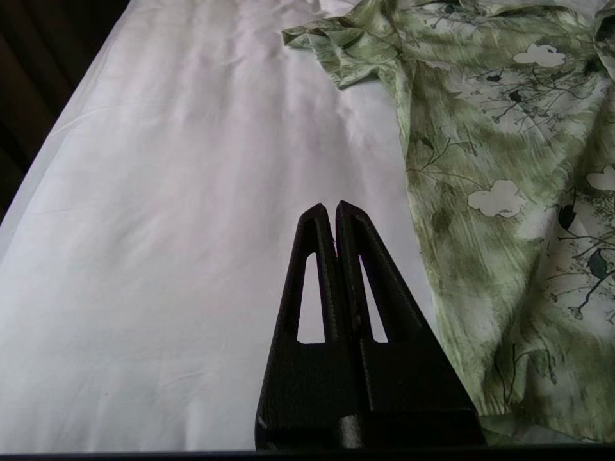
[INFO] farther from camera (pixel (x=50, y=241) vs pixel (x=371, y=156)): pixel (x=371, y=156)
[INFO] estimated depth of pixel (x=574, y=121): 39 centimeters
[INFO] pixel (x=57, y=271) distance from viewpoint: 34 centimeters
[INFO] spatial distance pixel (x=57, y=271) to pixel (x=371, y=156): 29 centimeters
[INFO] distance from camera to pixel (x=573, y=188): 34 centimeters
[INFO] pixel (x=98, y=186) depth value: 39 centimeters
[INFO] pixel (x=98, y=186)–pixel (x=574, y=121) distance: 45 centimeters
